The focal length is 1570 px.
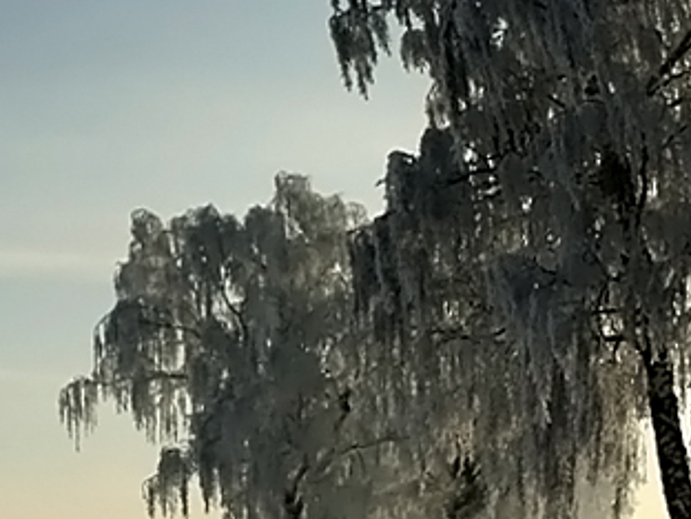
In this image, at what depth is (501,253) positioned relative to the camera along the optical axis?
20.2 meters

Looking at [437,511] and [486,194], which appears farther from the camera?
[437,511]

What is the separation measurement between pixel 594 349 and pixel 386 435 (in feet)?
50.2

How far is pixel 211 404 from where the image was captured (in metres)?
33.8

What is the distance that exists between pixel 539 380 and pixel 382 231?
312 cm

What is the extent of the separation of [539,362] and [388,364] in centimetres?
303

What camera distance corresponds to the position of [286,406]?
33235 mm

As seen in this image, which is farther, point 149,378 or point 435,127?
point 149,378

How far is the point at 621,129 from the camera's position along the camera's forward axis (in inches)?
765

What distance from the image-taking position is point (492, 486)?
867 inches

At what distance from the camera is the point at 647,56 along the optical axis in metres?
20.3

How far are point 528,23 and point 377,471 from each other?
59.5ft

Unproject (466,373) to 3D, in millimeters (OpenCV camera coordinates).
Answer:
(1539, 1475, 20784)

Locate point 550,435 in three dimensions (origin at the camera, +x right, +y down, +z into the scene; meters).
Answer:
(2.45, 2.13, 19.59)

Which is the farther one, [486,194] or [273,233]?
[273,233]

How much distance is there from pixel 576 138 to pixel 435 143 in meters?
2.08

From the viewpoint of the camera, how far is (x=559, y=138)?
1946 cm

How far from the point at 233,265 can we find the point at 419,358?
549 inches

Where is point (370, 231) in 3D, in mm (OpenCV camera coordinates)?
(322, -366, 20973)

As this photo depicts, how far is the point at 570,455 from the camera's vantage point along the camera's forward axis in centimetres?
1959

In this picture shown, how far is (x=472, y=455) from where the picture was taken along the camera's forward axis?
22409 millimetres
